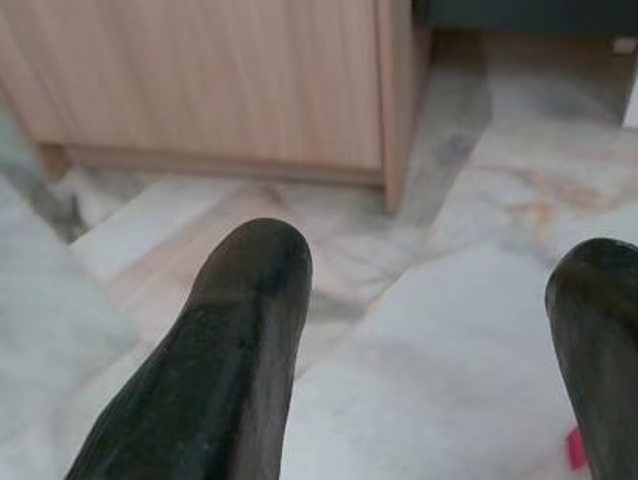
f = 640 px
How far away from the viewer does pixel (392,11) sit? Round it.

About 0.72 meters

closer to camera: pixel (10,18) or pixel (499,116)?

Pixel (10,18)

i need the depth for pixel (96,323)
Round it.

About 0.86 meters

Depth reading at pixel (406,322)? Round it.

About 0.81 meters

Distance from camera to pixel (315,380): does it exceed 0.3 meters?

Yes

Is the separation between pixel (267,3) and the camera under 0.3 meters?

No

